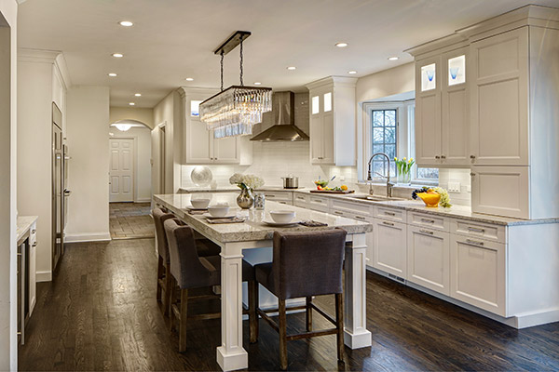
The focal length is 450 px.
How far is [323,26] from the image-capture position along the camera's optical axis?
4.11 m

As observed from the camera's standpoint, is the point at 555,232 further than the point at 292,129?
No

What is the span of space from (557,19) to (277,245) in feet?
9.52

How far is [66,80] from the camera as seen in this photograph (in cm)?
654

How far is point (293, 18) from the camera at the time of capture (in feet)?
12.7

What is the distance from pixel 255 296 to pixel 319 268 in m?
0.71

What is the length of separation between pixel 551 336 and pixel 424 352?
1.09 meters

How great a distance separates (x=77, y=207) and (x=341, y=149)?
433cm

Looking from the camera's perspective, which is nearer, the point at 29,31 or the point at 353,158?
the point at 29,31

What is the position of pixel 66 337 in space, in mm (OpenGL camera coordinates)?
(-1591, -1132, -3375)

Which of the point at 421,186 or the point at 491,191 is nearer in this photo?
the point at 491,191

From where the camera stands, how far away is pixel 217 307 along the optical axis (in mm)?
4055

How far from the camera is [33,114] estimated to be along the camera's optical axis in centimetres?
507

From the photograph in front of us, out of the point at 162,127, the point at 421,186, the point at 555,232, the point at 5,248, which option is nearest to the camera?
the point at 5,248

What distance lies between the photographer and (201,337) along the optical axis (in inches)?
132

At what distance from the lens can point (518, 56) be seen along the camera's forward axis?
357 cm

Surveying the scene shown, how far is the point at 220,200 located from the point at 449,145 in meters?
2.55

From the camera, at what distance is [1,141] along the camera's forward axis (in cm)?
256

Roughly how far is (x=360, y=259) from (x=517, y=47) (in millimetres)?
2128

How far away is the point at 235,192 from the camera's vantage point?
24.3 ft

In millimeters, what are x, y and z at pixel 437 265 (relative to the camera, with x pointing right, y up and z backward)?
(1467, -740, -4195)

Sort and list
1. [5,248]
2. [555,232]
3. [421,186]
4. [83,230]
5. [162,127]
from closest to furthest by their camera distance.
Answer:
1. [5,248]
2. [555,232]
3. [421,186]
4. [83,230]
5. [162,127]

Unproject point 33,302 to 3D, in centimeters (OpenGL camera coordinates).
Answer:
(-212, -100, -388)
